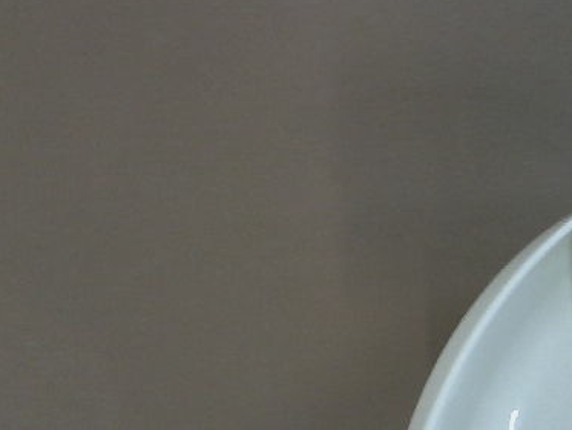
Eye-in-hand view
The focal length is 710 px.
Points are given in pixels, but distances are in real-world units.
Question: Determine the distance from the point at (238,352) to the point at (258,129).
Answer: Approximately 0.060m.

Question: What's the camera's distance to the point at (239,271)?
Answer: Approximately 0.194m.

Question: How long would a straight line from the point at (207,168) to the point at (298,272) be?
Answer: Approximately 0.037m.

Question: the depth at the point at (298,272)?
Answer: Approximately 0.196m.

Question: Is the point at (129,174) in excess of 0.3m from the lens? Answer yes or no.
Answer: No.

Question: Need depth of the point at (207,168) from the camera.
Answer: Approximately 0.192m.

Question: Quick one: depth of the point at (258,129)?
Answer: Approximately 0.193m.

